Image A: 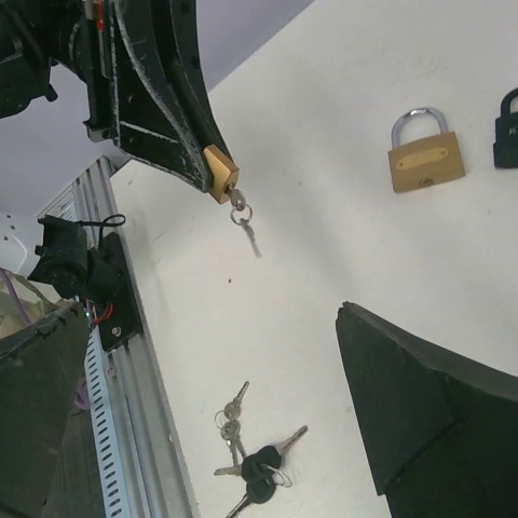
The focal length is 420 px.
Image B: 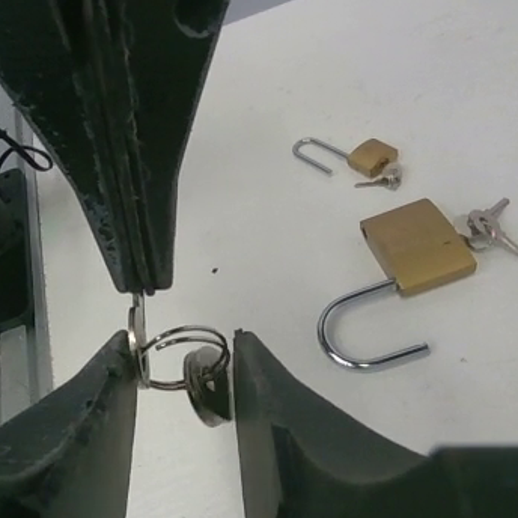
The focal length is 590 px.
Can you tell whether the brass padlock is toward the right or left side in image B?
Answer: right
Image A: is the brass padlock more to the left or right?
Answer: right
